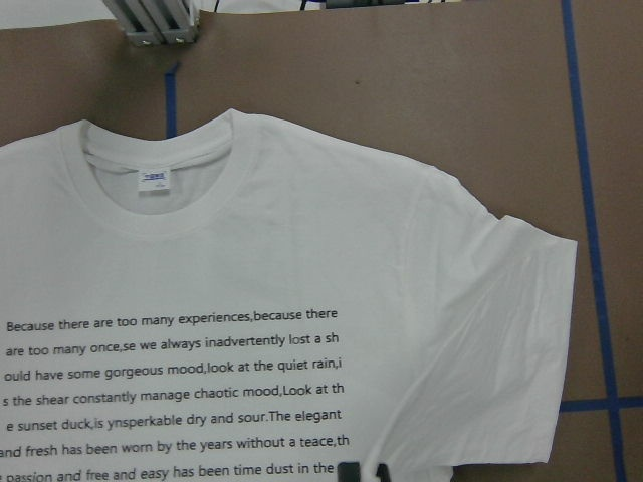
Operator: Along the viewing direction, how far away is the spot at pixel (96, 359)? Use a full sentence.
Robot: From the viewpoint of this photo, the spot at pixel (96, 359) is 0.433m away.
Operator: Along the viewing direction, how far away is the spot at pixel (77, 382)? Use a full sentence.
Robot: From the viewpoint of this photo, the spot at pixel (77, 382) is 0.430m away.
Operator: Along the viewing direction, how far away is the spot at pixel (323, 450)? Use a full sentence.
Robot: From the viewpoint of this photo, the spot at pixel (323, 450) is 0.422m away.
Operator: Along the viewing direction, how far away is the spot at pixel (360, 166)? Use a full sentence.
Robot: From the viewpoint of this photo, the spot at pixel (360, 166) is 0.452m away.
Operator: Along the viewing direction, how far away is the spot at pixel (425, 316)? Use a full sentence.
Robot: From the viewpoint of this photo, the spot at pixel (425, 316) is 0.435m away.
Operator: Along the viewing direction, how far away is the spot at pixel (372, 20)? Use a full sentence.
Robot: From the viewpoint of this photo, the spot at pixel (372, 20) is 0.467m away.
